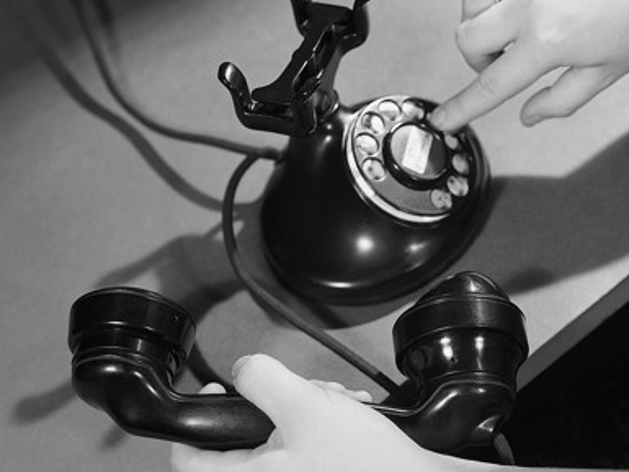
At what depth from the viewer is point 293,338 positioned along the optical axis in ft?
2.38

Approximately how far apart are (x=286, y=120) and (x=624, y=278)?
0.24m

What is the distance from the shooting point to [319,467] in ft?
1.98

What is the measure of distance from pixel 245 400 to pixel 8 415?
0.59 feet

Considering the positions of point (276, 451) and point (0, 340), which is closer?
point (276, 451)

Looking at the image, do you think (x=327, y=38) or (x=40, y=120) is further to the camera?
(x=40, y=120)

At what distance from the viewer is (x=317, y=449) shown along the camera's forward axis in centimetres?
60

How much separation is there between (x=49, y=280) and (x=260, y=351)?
0.16m

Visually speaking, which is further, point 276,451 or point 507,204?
point 507,204

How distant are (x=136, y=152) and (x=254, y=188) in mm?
103

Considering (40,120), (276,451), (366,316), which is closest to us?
(276,451)

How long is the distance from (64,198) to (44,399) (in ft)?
0.55

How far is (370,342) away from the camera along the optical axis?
71 cm

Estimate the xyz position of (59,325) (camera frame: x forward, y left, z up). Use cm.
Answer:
(76, 17, -6)

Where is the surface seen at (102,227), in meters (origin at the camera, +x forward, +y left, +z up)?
(0.80, 0.15, 0.01)

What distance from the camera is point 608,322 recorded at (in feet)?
3.90

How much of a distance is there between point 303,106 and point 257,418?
0.18 m

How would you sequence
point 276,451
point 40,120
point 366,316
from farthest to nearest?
point 40,120 → point 366,316 → point 276,451

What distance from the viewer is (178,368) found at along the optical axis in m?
0.67

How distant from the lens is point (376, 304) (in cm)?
73

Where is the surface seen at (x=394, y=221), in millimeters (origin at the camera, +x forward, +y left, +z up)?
(705, -50, 9)

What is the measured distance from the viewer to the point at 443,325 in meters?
0.63

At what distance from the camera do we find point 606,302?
71 cm
